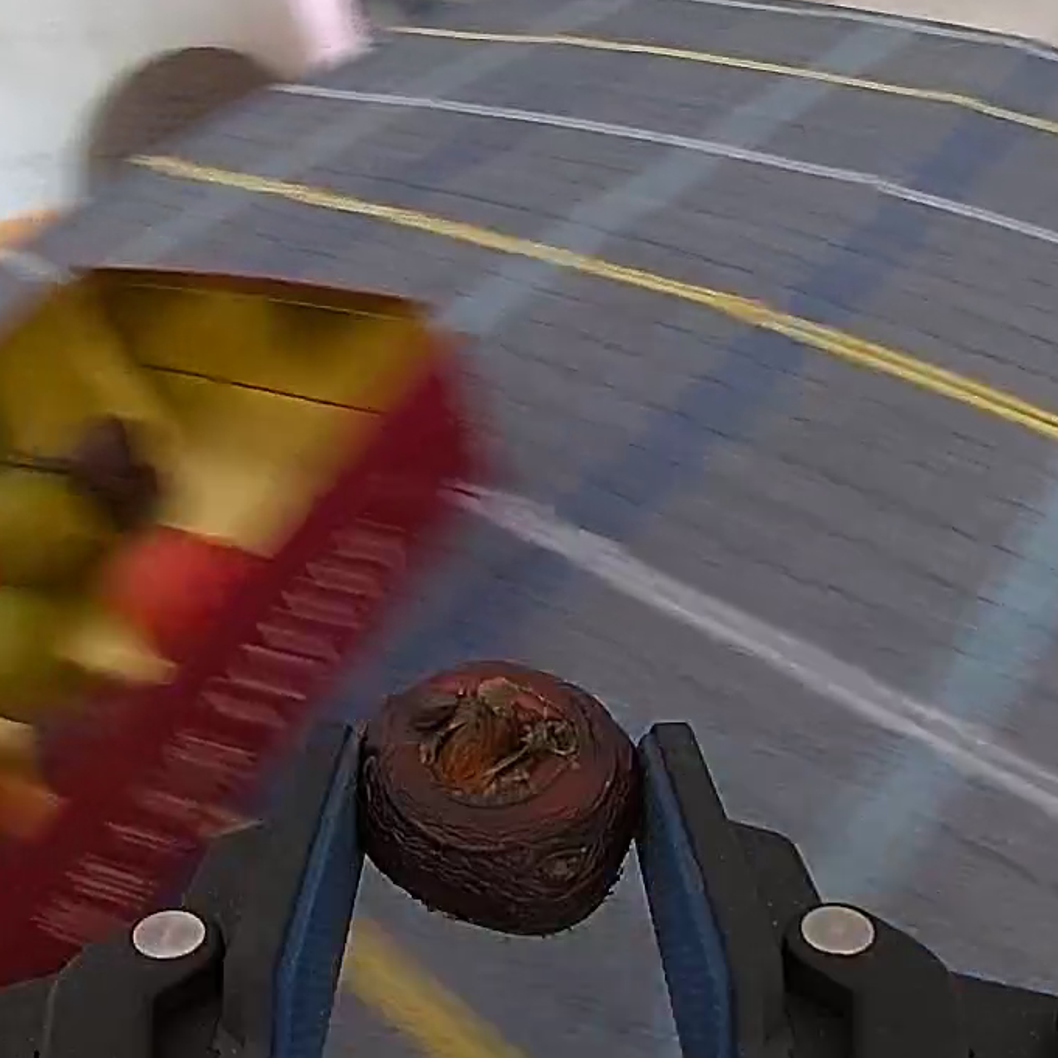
<question>How much is the width of the dark brown wrinkled fruit at (501, 780) (cm)?</question>
<answer>3.3 cm</answer>
<question>What's the camera's distance to the dark brown wrinkled fruit at (501, 780) (cm)?</question>
<answer>10.7 cm</answer>
